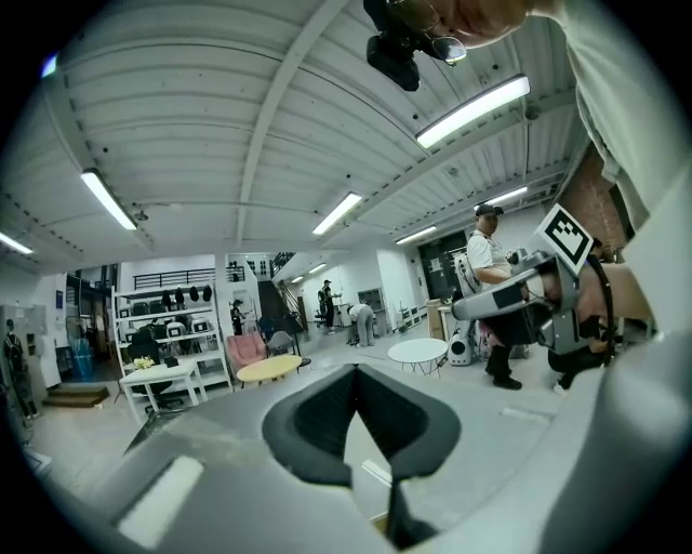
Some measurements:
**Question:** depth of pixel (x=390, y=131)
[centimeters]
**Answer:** 140.9 cm

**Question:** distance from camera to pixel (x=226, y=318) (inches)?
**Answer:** 109.6 in

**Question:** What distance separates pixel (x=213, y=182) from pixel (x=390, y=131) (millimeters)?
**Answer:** 2220 mm

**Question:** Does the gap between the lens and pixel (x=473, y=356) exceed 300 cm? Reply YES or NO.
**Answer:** NO

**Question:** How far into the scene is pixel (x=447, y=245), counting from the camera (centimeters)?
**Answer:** 436.7 cm

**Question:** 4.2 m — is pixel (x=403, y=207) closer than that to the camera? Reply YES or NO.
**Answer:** YES

